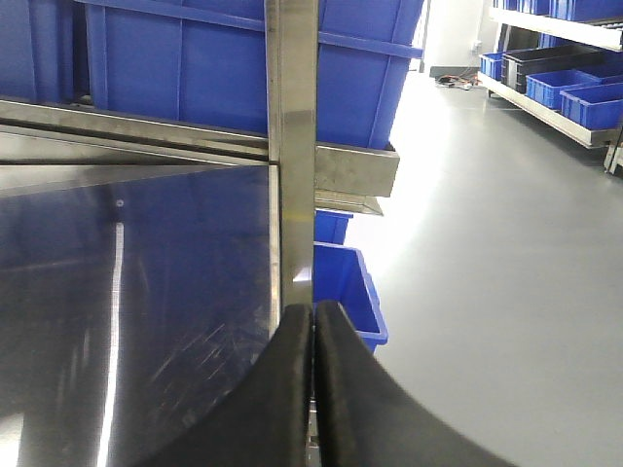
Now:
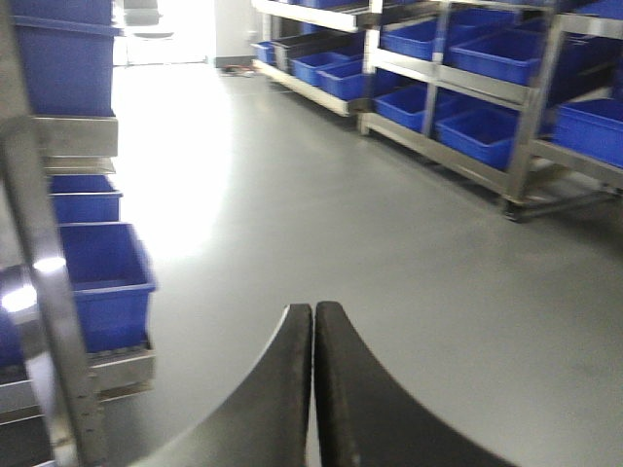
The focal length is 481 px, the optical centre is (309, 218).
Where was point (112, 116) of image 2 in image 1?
[391, 150]
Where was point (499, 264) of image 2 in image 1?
out of view
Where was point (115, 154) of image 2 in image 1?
[386, 194]
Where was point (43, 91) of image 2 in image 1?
[325, 116]
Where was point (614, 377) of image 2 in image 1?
out of view
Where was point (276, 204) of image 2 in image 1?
[494, 242]
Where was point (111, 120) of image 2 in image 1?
[390, 155]
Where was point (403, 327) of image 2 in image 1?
out of view
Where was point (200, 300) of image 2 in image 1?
[402, 341]
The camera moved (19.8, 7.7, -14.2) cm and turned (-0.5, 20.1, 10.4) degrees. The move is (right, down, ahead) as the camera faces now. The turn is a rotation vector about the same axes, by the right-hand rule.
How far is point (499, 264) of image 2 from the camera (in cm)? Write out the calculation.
Same point in image 1: out of view, so can't triangulate
Depth by eye ~ 191.1 cm
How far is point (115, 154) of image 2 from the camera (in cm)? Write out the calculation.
Same point in image 1: (386, 194)
Lens distortion: small
Corrected for the turn = (386, 194) rotated by (0.5, -20.1, -10.4) degrees = (210, 191)
Disparity in x = 210 - 115 = 95 px
Pixels from centre = 210 - 309 = -99 px
Depth = (focal length * move right - pixels from centre * move ahead) / disparity = (481 * 19.8 - (-99) * (-14.2)) / 95 = (9523.8 - 1405.8) / 95 = 8118 / 95 = 85.5 cm
